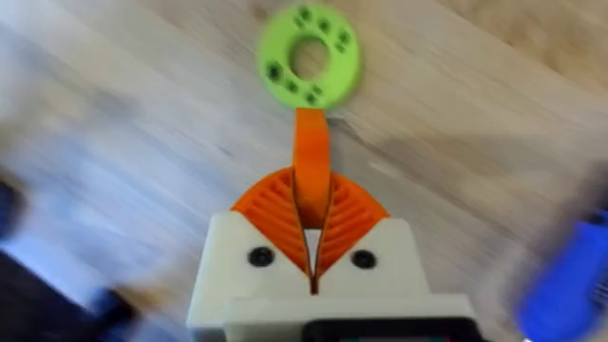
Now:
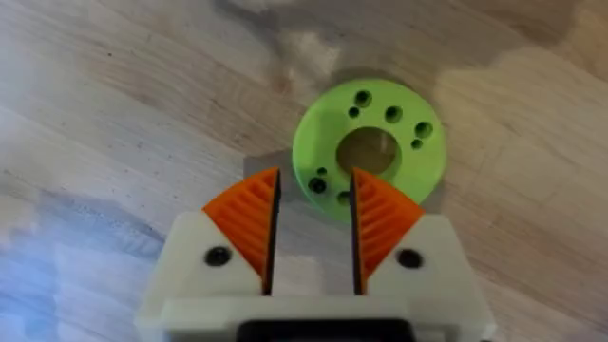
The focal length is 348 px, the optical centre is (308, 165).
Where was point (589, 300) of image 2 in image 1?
[485, 200]
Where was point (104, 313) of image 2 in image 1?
[106, 190]
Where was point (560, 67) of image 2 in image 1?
[441, 9]
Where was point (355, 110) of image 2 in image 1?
[301, 22]
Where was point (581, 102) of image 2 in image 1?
[458, 33]
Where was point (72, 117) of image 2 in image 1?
[123, 32]
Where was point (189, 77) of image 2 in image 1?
[201, 8]
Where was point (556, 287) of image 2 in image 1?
[457, 186]
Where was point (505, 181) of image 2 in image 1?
[410, 91]
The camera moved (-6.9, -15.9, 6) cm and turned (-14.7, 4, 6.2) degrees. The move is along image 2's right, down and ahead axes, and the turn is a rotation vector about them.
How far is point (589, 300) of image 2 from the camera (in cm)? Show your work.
Same point in image 1: (485, 200)
Lens distortion: small
Without the rotation = (485, 200) rotated by (14.7, -4, -6.2) degrees = (455, 93)
Shift in y = 93 − 300 = -207 px
Pixels from centre = 93 − 165 = -72 px
Depth = (focal length × move down − pixels from centre × move ahead) / shift = (348 × (-15.9) − (-72) × 6) / (-207) = (-5533.2 − (-432)) / (-207) = -5101.2 / (-207) = 24.6 cm
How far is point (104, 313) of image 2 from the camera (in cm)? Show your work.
Same point in image 1: (106, 190)
Lens distortion: small
Without the rotation = (106, 190) rotated by (14.7, -4, -6.2) degrees = (70, 124)
Shift in y = 124 − 313 = -189 px
Pixels from centre = 124 − 165 = -41 px
Depth = (focal length × move down − pixels from centre × move ahead) / shift = (348 × (-15.9) − (-41) × 6) / (-189) = (-5533.2 − (-246)) / (-189) = -5287.2 / (-189) = 28.0 cm
